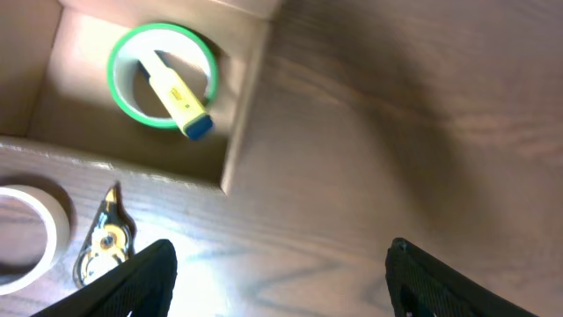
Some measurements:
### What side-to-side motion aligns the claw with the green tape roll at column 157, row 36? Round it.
0.11 metres left.

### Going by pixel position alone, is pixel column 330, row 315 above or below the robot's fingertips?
Below.

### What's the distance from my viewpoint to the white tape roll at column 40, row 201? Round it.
0.25 metres.

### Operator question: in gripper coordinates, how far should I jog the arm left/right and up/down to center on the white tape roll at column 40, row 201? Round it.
0.21 metres left, 0.07 metres down.

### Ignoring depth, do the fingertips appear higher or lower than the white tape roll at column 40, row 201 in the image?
Lower.

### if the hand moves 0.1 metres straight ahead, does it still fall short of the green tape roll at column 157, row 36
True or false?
True.

